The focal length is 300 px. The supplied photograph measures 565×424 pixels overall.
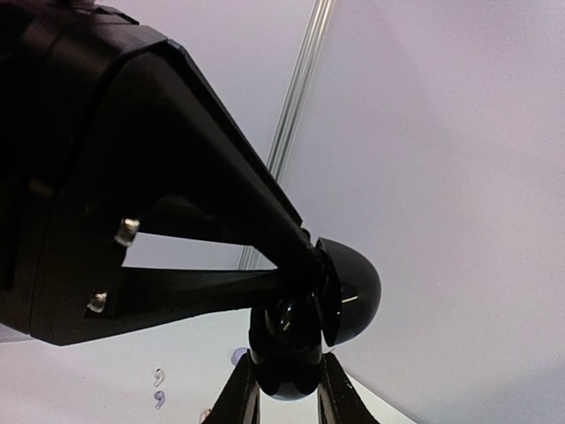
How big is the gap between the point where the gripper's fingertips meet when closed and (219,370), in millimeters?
465

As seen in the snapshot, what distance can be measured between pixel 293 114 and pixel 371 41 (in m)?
0.24

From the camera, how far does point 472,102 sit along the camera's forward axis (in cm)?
41.1

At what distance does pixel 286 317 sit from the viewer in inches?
3.15

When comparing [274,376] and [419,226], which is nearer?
[274,376]

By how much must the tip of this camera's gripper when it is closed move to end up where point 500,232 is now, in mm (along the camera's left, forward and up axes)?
(-336, 292, 19)

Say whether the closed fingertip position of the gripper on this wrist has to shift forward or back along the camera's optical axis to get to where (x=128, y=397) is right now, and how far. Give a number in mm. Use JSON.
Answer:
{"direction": "forward", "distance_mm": 260}

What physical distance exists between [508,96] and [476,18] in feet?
0.53

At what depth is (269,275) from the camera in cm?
8.6

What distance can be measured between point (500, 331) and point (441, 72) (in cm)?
45.0

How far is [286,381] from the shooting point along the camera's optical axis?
0.257 ft

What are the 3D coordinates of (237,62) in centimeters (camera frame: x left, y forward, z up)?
(8.9, 53.3, 29.0)

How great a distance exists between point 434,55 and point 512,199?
287 millimetres

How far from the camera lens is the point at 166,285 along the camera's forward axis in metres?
0.07

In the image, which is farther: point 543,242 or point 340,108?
point 340,108

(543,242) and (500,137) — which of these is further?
(500,137)

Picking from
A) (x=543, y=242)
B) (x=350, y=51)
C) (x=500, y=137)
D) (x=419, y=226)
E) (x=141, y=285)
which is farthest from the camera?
(x=350, y=51)

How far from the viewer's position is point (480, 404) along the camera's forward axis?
37.1 cm

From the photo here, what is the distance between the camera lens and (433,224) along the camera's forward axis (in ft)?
1.53

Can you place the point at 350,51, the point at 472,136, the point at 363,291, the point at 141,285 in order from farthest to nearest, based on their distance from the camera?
1. the point at 350,51
2. the point at 472,136
3. the point at 363,291
4. the point at 141,285

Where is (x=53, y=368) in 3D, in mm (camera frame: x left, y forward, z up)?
(365, 333, -249)

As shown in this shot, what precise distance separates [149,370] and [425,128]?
0.63 meters

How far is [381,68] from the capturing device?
1.722 feet

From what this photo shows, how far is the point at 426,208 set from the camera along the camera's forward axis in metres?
0.47

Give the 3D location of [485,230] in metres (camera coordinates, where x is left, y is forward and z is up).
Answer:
(-0.318, 0.403, -0.031)

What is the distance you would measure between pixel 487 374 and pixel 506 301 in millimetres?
131

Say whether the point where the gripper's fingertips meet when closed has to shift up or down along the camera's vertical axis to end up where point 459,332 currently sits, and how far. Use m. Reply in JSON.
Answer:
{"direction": "down", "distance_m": 0.151}
